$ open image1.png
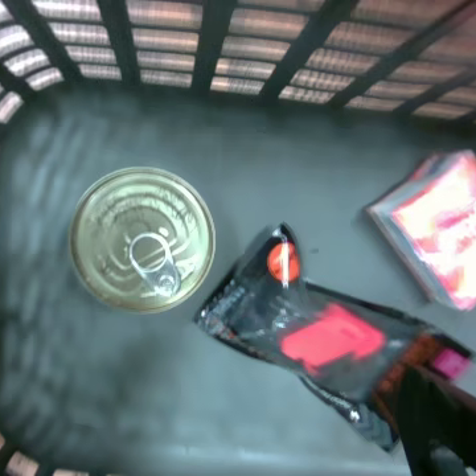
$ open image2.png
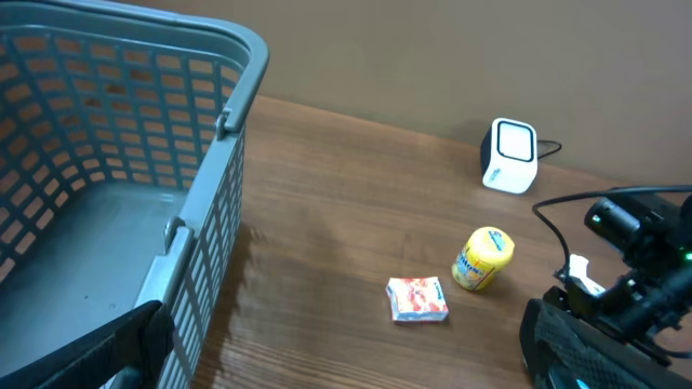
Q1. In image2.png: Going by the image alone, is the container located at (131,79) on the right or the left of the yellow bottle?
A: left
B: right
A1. A

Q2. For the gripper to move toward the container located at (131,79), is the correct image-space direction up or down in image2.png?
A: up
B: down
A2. A

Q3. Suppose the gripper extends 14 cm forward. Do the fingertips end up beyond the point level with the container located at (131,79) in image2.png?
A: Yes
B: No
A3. B

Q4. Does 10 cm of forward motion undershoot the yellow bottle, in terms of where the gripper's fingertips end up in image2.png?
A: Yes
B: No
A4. A

